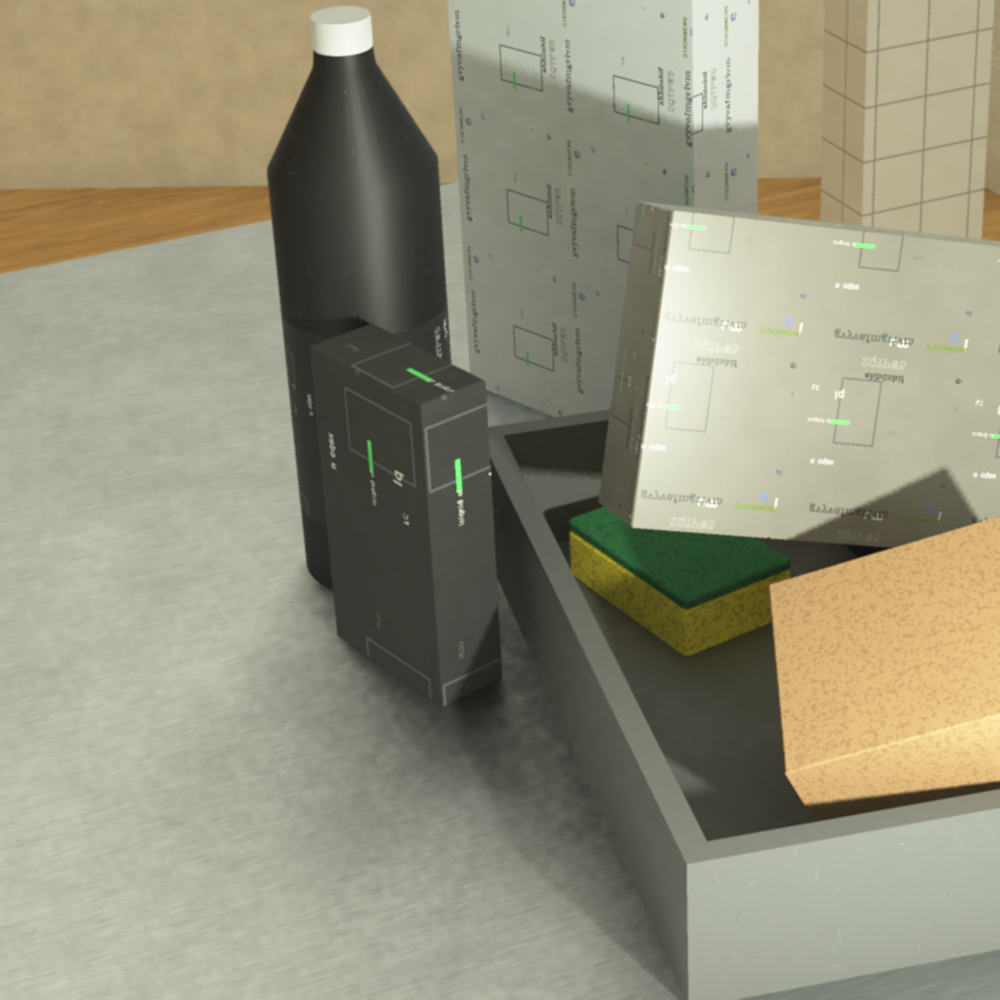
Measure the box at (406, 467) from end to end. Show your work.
Physical size ≈ 18.3 cm
Edge pixels: (394, 335), (429, 697)
Size in the image = √((429 − 394)² + (697 − 335)²) = 364 px
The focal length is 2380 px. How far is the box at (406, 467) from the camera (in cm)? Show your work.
Depth = focal length × physical size ÷ size in the image = 2380 × 18.3 ÷ 364 = 119.7 cm
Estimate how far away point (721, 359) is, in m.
1.114
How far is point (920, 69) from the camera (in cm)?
241.3
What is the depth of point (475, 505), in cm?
116.1
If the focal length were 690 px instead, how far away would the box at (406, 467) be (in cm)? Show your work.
Depth = focal length × physical size ÷ size in the image = 690 × 18.3 ÷ 364 = 34.7 cm
